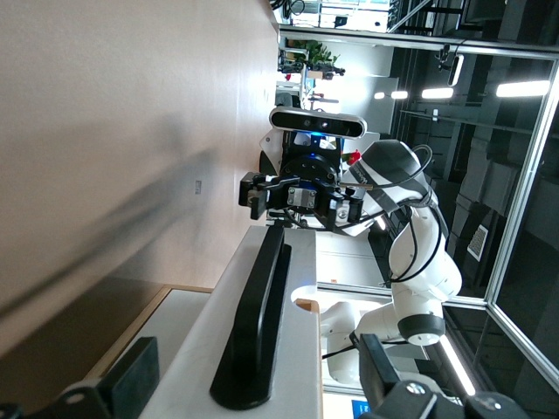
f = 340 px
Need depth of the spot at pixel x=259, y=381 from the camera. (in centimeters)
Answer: 17.3
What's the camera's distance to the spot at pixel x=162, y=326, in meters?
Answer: 0.374
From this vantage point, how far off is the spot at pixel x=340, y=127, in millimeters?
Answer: 410
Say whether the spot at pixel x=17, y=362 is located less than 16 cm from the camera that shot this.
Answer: No.
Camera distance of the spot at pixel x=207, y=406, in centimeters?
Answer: 16.1
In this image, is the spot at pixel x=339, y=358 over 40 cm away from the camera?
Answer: Yes.
